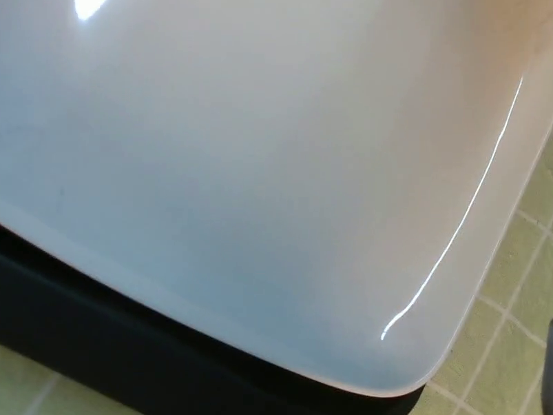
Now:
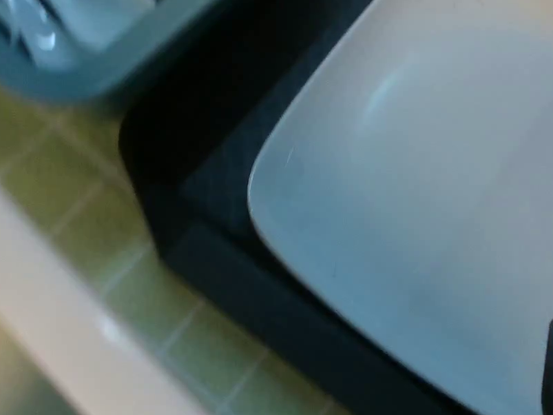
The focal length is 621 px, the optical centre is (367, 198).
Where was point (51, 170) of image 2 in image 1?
out of view
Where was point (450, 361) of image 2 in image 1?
[229, 301]
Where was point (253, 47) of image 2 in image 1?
out of view
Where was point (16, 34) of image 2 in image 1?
out of view
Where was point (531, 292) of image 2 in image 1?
[334, 204]
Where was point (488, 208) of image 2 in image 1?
[281, 98]
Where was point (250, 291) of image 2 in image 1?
out of view
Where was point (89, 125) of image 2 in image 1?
out of view
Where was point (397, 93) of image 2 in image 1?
out of view
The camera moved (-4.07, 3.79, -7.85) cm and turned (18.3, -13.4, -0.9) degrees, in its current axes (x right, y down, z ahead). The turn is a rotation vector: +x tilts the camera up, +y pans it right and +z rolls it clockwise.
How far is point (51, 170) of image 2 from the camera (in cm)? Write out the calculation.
Same point in image 1: out of view, so can't triangulate
Estimated depth ≈ 31.4 cm
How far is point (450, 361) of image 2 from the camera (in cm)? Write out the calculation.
Same point in image 1: (229, 301)
Lens distortion: small
With the camera's turn undone = (229, 301) rotated by (-18.3, 13.4, 0.9) degrees = (367, 518)
Shift in y = 518 - 361 = 157 px
Pixels from centre = 518 - 198 = 320 px
Depth = (focal length * move down - pixels from centre * move ahead) / shift = (621 * 3.79 - 320 * (-7.85)) / 157 = (2353.59 - (-2512)) / 157 = 4865.59 / 157 = 31.0 cm
